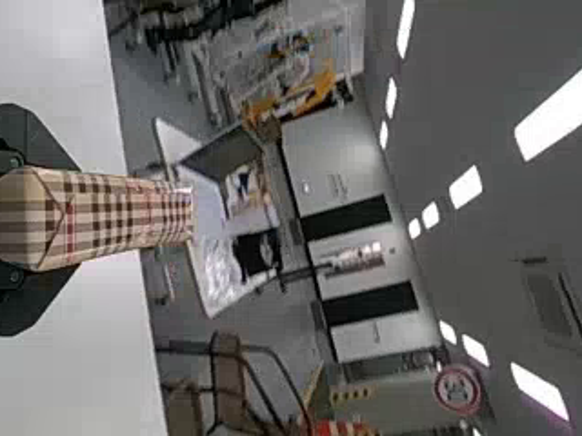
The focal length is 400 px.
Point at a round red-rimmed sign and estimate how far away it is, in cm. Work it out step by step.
Position in the image: (455, 386)
Edge pixels: (435, 381), (481, 396)
Size in pixels = sqrt((481 - 435)^2 + (396 - 381)^2) = 48 px
Real size: about 48.7 cm
Distance = focal length * real size / size in pixels = 400 * 48.7 / 48 = 405.8 cm
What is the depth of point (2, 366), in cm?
36.5
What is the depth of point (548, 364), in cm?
393.1
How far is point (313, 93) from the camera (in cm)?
669.1
